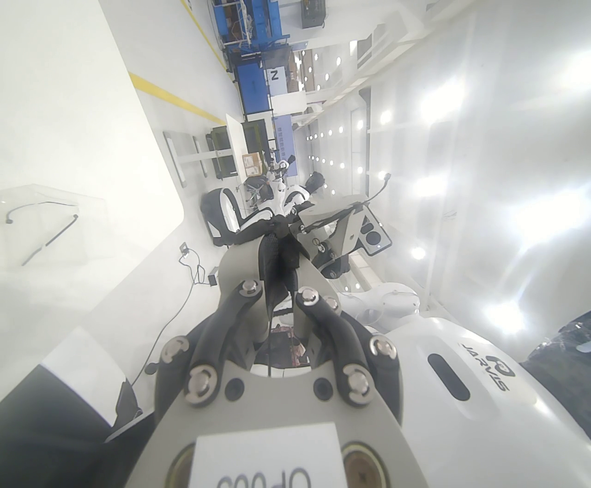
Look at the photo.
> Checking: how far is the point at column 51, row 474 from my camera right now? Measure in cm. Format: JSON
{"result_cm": 43.5}
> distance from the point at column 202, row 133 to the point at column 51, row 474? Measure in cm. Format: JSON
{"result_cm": 308.8}
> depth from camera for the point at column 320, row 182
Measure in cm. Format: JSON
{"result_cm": 249.9}
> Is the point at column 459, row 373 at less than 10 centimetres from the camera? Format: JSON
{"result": false}
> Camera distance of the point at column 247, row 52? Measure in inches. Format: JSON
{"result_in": 193.9}
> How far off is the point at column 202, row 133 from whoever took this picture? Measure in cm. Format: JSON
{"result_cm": 275.2}
